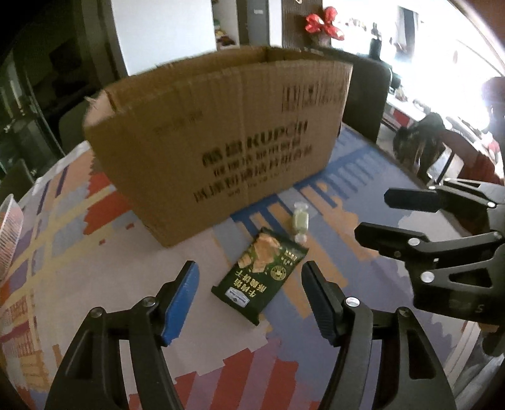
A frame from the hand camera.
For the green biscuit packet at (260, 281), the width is 1.8 in.
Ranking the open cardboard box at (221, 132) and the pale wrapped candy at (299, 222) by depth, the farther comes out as the pale wrapped candy.
